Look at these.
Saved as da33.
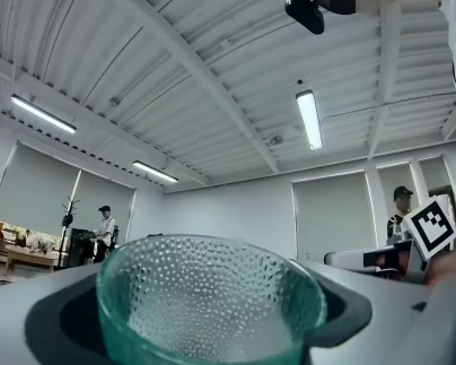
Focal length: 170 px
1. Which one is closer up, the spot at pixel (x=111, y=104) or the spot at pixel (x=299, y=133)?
the spot at pixel (x=111, y=104)
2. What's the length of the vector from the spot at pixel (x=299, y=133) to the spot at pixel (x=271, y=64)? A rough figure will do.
1.4 m
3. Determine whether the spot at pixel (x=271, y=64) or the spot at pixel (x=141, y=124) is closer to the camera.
the spot at pixel (x=271, y=64)
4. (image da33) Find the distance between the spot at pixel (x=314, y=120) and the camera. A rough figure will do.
2.0 m
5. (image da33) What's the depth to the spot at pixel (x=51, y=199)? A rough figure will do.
2.7 m
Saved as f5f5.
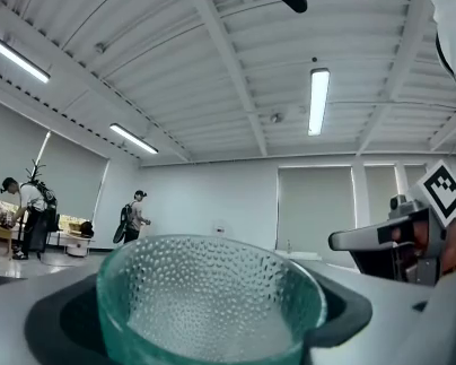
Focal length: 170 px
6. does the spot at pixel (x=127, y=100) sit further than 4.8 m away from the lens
no
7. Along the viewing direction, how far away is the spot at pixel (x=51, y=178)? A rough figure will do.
2.6 m
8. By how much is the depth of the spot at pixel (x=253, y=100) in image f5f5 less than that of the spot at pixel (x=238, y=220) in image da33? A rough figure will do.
1.8 m
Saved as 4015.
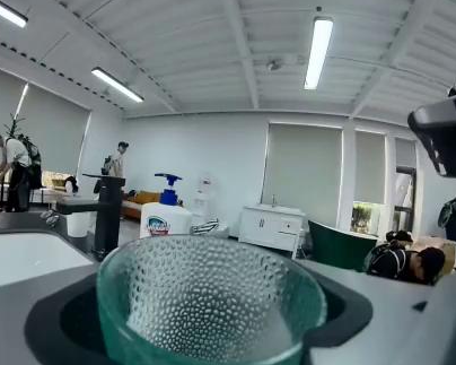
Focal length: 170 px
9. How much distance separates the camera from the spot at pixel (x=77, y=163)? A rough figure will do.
3.3 m
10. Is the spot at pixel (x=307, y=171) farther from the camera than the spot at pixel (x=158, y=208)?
yes
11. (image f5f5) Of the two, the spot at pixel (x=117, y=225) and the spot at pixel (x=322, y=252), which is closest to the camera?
the spot at pixel (x=322, y=252)
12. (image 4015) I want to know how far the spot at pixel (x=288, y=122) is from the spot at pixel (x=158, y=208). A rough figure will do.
3.8 m
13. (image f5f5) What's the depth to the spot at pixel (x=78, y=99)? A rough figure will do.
2.2 m
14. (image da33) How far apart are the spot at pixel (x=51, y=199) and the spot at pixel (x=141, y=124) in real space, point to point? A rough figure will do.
2.9 m
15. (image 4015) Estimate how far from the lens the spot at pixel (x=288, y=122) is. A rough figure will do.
3.5 m
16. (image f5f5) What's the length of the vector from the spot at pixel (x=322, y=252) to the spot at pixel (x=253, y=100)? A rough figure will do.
3.1 m
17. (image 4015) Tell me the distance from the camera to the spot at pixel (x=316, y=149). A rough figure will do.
3.4 m
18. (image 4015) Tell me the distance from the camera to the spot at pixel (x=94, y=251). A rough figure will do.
0.3 m
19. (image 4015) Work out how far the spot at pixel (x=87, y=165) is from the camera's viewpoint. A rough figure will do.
3.5 m
